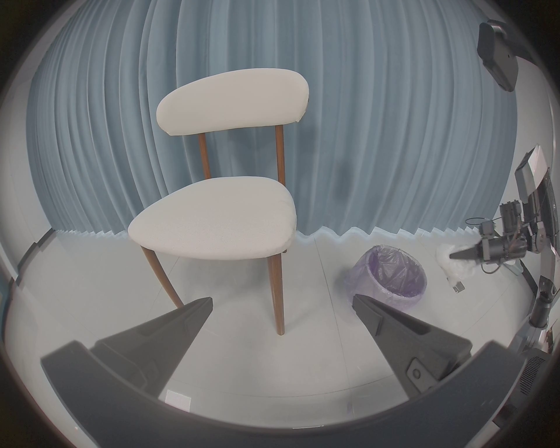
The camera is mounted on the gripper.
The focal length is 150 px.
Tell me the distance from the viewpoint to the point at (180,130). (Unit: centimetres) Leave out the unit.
38.4
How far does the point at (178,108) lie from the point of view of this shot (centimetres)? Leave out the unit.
33.2
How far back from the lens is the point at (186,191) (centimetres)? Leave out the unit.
40.6
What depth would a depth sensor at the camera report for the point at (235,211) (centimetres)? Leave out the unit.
30.0
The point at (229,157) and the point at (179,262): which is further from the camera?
point at (179,262)
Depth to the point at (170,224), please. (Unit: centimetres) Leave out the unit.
26.6
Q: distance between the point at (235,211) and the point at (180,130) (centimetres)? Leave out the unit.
36.9
